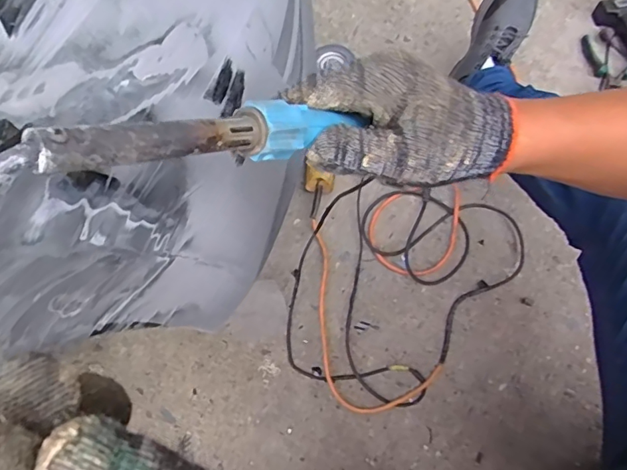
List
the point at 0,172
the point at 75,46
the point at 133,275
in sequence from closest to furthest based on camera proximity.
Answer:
the point at 0,172, the point at 75,46, the point at 133,275

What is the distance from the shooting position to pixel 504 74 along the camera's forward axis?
0.846m

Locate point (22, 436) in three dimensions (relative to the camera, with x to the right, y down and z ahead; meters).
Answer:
(-0.053, 0.036, 0.087)

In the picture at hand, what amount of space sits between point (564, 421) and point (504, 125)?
2.172 feet

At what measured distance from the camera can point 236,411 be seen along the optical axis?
0.777 meters

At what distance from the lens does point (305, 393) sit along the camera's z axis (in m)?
0.789

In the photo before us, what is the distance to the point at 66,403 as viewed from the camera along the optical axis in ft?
0.338

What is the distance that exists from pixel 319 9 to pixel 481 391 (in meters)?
0.870

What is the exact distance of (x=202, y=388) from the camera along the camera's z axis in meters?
0.784

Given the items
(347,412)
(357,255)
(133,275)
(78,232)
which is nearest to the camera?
(78,232)

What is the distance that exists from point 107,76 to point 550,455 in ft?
2.696

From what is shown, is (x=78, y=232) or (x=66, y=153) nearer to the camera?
(x=66, y=153)

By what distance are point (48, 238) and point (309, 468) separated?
67.3cm

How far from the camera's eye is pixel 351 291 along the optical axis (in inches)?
33.68

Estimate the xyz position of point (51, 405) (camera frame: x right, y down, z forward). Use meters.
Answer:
(-0.055, 0.036, 0.100)

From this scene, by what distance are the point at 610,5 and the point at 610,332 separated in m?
0.811

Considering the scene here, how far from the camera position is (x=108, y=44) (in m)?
0.183

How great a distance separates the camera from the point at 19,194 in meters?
0.170

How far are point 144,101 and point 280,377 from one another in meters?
0.656

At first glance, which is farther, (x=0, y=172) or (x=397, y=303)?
(x=397, y=303)

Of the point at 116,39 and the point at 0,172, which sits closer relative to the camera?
the point at 0,172

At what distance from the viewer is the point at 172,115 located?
22.9 cm

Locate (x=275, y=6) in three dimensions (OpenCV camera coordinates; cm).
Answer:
(-2.4, -14.7, 31.0)
